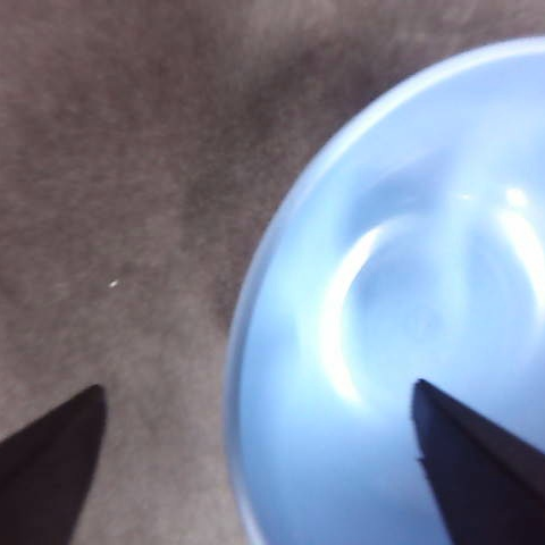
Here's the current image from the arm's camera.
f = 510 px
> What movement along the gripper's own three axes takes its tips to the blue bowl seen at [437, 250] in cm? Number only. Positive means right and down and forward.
(4.8, -2.6, 3.2)
